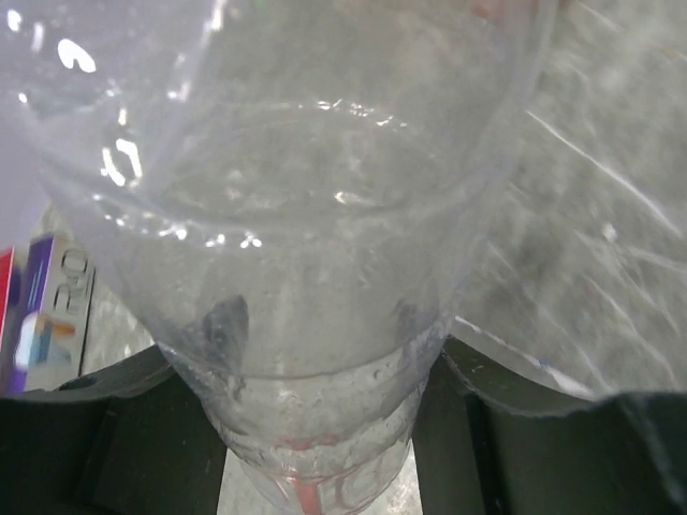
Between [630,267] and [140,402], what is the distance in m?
0.249

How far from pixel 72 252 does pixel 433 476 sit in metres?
0.446

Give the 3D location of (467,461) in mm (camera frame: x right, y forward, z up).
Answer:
(22, 72, -35)

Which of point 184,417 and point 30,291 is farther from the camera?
point 30,291

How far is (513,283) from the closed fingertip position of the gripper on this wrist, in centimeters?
15.0

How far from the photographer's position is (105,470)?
61 mm

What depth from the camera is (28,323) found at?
1.275ft

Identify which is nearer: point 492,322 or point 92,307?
point 492,322

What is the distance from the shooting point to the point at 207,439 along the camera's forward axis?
0.105 m

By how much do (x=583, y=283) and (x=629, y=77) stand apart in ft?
0.432

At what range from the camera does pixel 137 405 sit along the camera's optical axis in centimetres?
6.8

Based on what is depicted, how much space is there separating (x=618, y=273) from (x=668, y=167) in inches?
2.58

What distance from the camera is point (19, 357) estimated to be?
0.379 m

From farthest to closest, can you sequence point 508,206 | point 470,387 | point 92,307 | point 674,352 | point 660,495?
1. point 92,307
2. point 508,206
3. point 674,352
4. point 470,387
5. point 660,495

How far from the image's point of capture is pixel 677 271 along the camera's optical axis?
0.713ft

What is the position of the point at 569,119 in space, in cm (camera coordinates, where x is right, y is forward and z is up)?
(14.3, 26.3, 8.9)

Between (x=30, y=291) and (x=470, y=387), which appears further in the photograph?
(x=30, y=291)

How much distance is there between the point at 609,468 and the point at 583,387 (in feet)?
0.707

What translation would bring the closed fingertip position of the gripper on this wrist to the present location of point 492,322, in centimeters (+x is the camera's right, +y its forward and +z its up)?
(9.6, 10.3, -2.0)

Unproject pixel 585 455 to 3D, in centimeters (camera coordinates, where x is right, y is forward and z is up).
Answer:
(2.5, 4.3, -2.0)

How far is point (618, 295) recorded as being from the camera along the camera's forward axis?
22.6cm

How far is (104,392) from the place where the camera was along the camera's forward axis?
0.069 m

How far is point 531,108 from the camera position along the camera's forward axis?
0.903 ft

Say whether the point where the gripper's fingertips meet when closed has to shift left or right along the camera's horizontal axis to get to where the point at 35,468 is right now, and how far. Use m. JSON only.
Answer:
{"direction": "left", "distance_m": 0.031}

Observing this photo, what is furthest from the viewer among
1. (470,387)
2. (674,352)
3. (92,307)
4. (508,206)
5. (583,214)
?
(92,307)

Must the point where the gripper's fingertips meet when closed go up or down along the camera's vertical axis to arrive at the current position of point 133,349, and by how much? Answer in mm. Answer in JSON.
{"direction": "down", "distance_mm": 65}

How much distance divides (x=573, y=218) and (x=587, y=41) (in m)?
0.122
